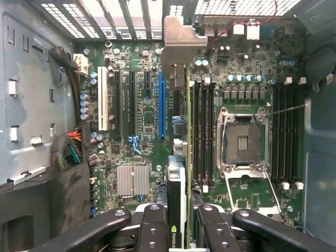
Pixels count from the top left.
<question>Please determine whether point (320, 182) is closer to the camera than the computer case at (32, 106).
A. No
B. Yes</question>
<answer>A</answer>
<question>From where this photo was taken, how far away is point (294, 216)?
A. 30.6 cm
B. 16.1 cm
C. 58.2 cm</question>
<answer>A</answer>
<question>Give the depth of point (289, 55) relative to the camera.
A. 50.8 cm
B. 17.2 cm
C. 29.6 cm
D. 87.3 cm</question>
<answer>C</answer>
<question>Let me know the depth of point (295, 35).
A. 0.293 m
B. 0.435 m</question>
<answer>A</answer>
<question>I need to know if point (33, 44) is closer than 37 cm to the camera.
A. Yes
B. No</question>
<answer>A</answer>
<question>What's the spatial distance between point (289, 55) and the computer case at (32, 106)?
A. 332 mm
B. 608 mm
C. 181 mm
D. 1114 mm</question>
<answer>A</answer>
